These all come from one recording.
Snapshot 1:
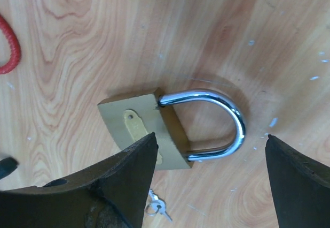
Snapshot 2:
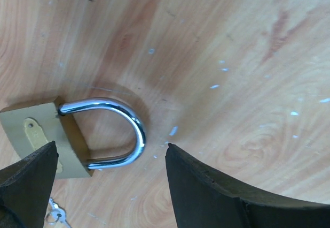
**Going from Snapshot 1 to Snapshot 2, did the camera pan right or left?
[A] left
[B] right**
B

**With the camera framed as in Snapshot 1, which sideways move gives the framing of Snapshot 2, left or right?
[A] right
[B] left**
A

